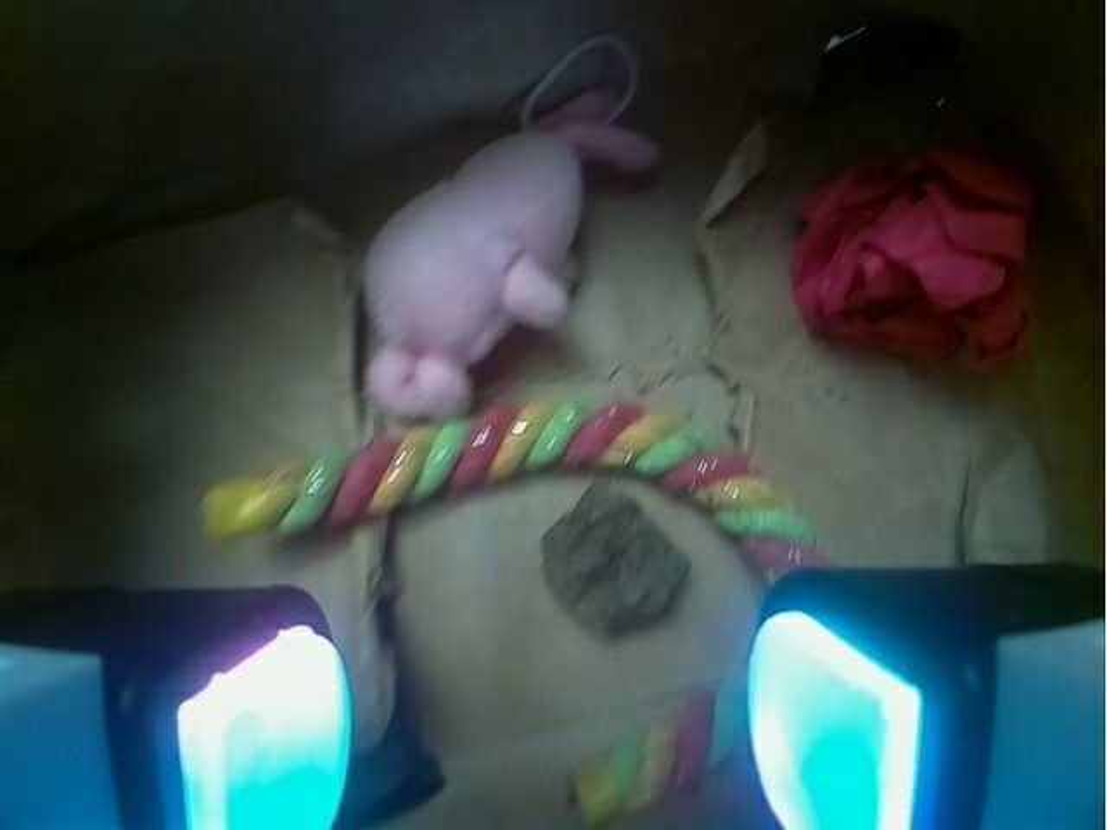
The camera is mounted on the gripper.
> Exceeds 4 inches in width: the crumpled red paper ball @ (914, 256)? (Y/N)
N
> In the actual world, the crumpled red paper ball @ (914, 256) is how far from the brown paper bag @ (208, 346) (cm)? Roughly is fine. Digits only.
18
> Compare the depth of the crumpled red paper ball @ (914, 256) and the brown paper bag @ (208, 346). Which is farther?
brown paper bag
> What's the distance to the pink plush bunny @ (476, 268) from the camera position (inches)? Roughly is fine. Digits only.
5
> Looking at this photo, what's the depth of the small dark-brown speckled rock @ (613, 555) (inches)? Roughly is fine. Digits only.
5
